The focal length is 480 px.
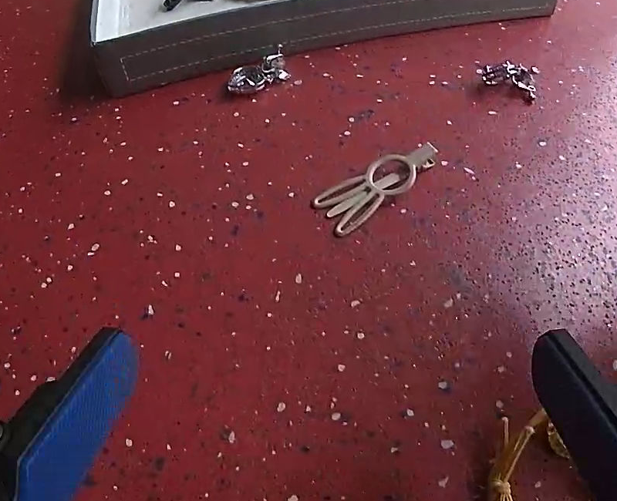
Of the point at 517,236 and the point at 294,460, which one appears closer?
the point at 294,460

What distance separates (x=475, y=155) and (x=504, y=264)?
5.7cm

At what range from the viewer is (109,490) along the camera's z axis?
0.135m

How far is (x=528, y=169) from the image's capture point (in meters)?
0.197

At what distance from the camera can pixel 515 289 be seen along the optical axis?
0.167m

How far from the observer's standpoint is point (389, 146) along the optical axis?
0.206 meters

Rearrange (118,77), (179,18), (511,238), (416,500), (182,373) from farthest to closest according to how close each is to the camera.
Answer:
(179,18) → (118,77) → (511,238) → (182,373) → (416,500)

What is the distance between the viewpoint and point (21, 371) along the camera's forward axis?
0.157 m

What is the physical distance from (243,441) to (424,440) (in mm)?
57

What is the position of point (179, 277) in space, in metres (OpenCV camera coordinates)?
(-0.049, 0.011, 0.176)

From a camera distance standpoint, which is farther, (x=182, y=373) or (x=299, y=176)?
(x=299, y=176)

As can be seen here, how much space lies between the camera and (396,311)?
0.166 meters

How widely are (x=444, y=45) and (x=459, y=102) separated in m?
0.050

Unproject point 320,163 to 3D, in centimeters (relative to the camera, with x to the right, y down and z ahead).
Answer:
(0.5, -3.7, 20.2)

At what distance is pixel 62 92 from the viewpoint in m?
0.242

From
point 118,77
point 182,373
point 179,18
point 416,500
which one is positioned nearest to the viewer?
point 416,500

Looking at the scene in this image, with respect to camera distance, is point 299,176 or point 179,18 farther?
point 179,18

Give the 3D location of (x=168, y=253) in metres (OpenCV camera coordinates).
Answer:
(-0.055, 0.002, 0.182)

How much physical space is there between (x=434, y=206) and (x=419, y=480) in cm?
10.7

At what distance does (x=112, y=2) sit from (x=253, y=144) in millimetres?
169

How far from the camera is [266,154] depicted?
0.207 meters

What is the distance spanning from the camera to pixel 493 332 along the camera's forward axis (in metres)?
0.159

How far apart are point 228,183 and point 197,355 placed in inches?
2.99
